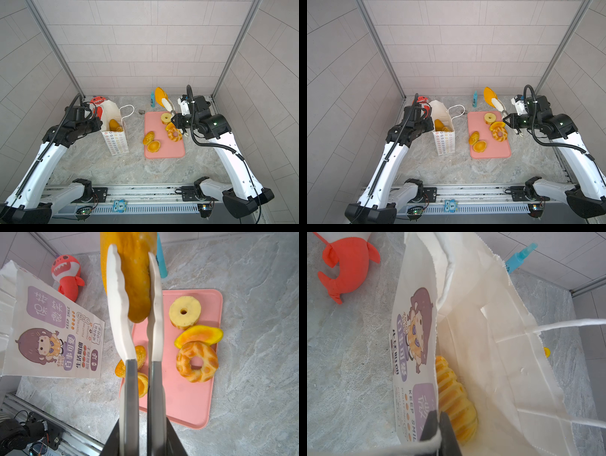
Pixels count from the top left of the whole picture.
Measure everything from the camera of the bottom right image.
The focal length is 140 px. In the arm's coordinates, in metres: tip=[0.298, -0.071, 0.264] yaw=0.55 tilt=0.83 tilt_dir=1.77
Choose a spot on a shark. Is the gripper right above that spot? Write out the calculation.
Shark: at (343, 243)
Spot straight below the gripper: (417, 408)
Error right in the picture ~ -0.128 m
Error up in the picture ~ 0.274 m
Picture right, in the arm's axes = (cos(yaw), sin(yaw)) = (cos(0.55), sin(0.55)) = (0.853, 0.523)
Picture up, in the arm's axes = (-sin(yaw), cos(yaw)) = (-0.523, 0.853)
Move = error right * picture right + error up * picture up = -0.128 * (0.853, 0.523) + 0.274 * (-0.523, 0.853) = (-0.252, 0.167) m
New position = tip + move = (0.298, -0.071) + (-0.252, 0.167) = (0.046, 0.096) m
Distance to move = sqrt((-0.252)**2 + 0.167**2) = 0.302 m
Lined up (within 0.02 m)? 0.302 >= 0.02, so no
